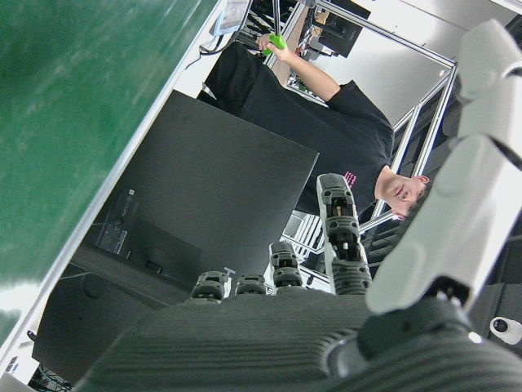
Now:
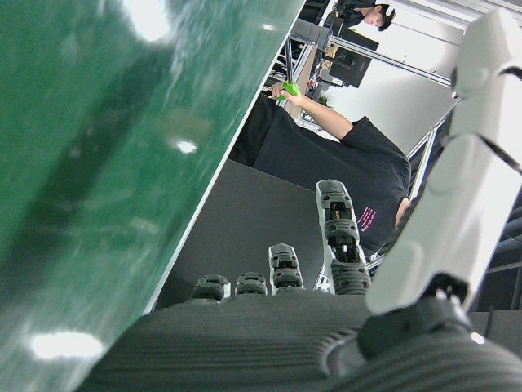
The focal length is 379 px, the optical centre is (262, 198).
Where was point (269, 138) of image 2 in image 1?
[253, 98]
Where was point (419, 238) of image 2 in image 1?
on the gripper
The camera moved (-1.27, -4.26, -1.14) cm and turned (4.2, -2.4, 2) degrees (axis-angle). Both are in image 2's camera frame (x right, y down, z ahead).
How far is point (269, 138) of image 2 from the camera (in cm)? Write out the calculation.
Match in image 1: (253, 98)
Lens distortion: small
Without the rotation = (253, 98) rotated by (-4.2, 2.4, -2) degrees = (266, 127)
Parallax in y = 127 - 138 = -11 px
Pixels from centre = 127 - 198 = -71 px
Depth = (focal length × move down - pixels from centre × move ahead) / parallax = (379 × (-4.26) - (-71) × (-1.14)) / (-11) = (-1614.54 - 80.94) / (-11) = -1695.48 / (-11) = 154.1 cm
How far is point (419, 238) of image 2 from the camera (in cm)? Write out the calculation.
Match in image 1: it moves with the camera, so can't triangulate
Depth ≈ 7.8 cm
